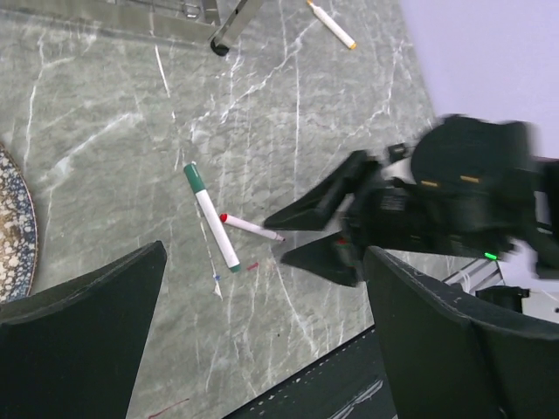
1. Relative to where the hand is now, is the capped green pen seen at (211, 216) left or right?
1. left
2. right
1
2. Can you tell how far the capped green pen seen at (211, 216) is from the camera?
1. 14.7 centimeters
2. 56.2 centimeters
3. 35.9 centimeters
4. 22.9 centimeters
3
